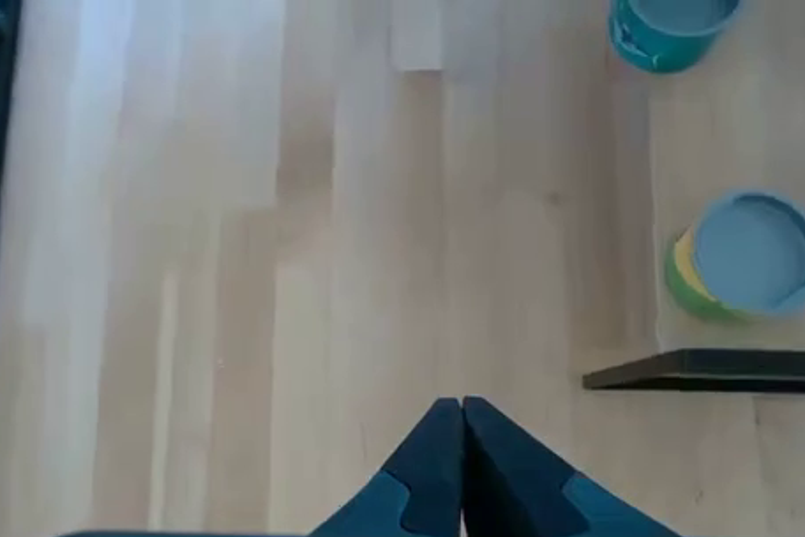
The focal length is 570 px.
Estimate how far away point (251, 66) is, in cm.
51.2
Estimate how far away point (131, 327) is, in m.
0.47
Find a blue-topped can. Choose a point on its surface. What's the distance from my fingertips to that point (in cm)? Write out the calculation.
Where the fingertips would meet: pixel (455, 422), depth: about 11.0 cm
Blue-topped can: pixel (666, 30), depth: about 30.2 cm
Ahead = object depth - fingertip depth = 30.2 - 11.0 = 19.2 cm
Right of the fingertips: about 13.1 cm
Down from the fingertips: about -17.4 cm
Distance = sqrt(ahead^2 + right^2 + down^2) = sqrt(19.2^2 + 13.1^2 + (-17.4)^2) = 29.0 cm
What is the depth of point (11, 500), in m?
0.45
